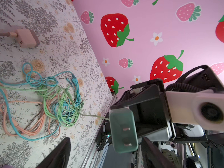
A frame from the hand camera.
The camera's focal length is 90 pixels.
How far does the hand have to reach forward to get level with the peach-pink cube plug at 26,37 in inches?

9.0

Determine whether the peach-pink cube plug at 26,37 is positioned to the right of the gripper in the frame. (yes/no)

no

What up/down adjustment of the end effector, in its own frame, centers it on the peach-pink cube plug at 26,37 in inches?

3.3 up

